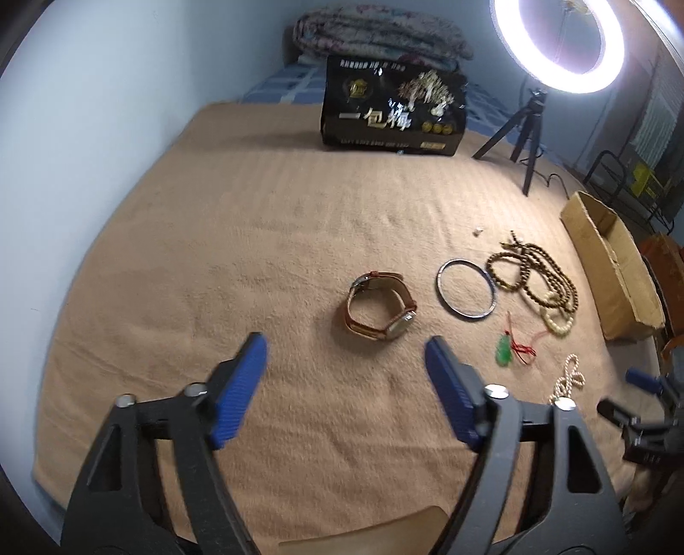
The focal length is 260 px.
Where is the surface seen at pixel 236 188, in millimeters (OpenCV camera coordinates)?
(-135, -102, 306)

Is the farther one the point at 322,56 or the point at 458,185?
the point at 322,56

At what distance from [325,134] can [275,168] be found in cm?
9.6

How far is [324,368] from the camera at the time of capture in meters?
0.19

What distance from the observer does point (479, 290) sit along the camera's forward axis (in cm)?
24.6

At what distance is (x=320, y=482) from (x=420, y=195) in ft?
1.10

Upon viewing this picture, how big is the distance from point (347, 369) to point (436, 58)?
47.26 inches

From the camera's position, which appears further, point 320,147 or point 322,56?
point 322,56

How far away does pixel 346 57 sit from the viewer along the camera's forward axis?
28.6cm

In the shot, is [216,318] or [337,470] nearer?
[337,470]

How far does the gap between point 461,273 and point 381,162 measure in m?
0.21

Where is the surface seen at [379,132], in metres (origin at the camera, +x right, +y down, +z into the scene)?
(0.057, -0.207, 0.360)

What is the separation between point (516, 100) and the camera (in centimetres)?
121.3

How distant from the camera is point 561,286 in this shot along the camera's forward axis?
257 millimetres

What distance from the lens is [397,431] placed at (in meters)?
0.17

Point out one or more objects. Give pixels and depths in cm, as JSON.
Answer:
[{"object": "watch", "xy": [381, 311], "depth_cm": 22.6}]

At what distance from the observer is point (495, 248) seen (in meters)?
0.29

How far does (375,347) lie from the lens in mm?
207
